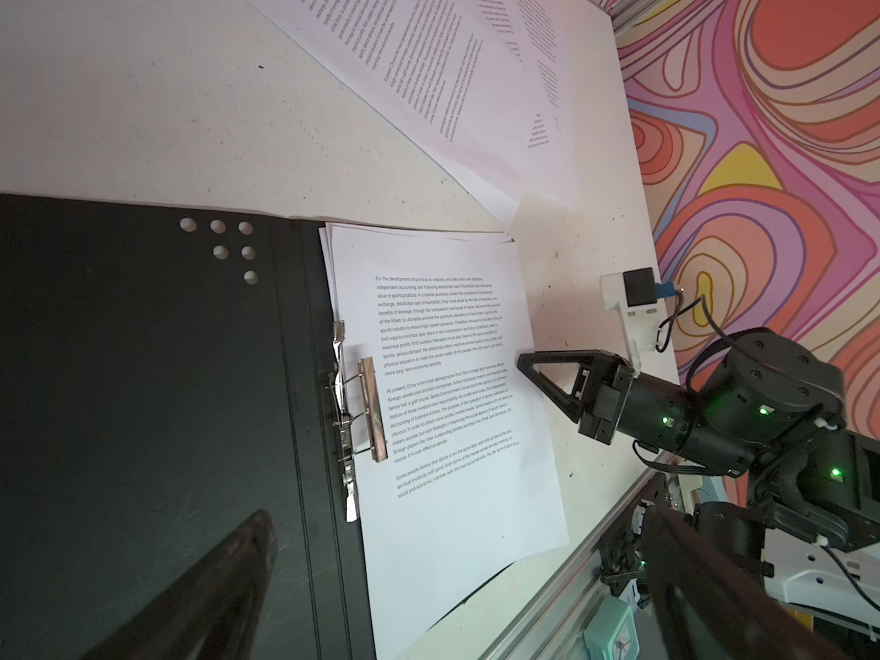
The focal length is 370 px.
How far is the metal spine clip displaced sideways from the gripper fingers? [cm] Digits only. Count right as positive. -8.2
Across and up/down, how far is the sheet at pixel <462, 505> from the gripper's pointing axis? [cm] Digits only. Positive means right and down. (0.8, 19.3)
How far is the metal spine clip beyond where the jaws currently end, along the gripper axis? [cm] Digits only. 16.1
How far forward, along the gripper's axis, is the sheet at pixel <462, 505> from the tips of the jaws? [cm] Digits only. 16.5
